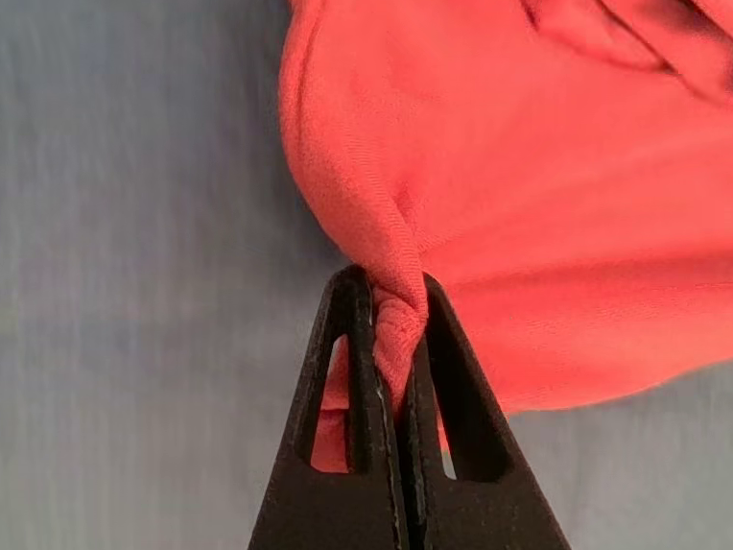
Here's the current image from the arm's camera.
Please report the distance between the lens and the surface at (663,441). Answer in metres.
0.247
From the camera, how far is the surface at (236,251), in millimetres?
163
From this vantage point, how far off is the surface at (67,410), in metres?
0.157
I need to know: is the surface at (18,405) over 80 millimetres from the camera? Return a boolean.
true
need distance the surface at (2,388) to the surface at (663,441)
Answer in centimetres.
23.1
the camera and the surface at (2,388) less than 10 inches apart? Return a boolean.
true
